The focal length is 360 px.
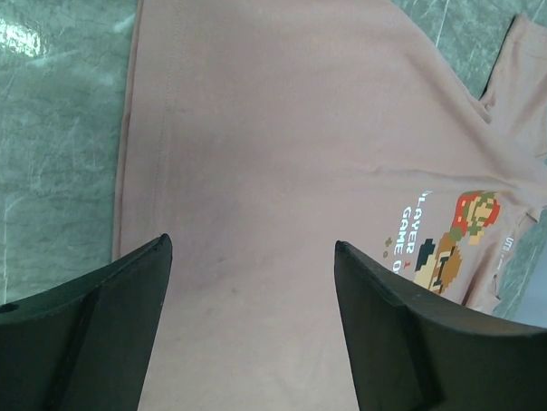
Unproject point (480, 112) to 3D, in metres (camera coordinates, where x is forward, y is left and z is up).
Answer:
(0.412, -0.240, 0.108)

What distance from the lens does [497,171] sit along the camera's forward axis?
470 mm

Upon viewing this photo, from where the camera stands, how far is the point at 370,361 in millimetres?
98

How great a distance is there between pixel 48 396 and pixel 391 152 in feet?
1.072

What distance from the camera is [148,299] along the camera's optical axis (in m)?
0.121

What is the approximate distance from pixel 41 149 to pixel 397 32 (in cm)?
28.0

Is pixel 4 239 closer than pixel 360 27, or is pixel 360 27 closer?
pixel 4 239

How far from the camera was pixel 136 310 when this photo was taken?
110 mm

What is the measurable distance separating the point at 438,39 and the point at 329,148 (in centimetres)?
16.2

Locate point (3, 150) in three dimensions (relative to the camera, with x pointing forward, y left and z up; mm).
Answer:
(173, 136, 28)

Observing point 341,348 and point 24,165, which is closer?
point 24,165

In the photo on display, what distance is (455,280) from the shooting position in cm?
50.3

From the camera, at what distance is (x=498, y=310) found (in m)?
0.637

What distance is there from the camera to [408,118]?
13.36 inches

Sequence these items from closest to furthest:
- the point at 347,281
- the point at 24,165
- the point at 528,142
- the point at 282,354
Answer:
the point at 347,281 < the point at 24,165 < the point at 282,354 < the point at 528,142

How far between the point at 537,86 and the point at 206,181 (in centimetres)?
48.4

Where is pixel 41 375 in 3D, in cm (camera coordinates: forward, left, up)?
(6.4, 4.3, -3.1)

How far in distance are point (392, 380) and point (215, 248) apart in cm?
19.3

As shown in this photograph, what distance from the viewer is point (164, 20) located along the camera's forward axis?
0.197 metres

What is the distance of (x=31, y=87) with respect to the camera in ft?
0.565

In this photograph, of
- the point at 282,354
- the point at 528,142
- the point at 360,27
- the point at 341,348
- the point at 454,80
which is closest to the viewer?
the point at 360,27

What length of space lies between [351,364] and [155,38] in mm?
190

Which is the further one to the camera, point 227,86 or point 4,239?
point 227,86
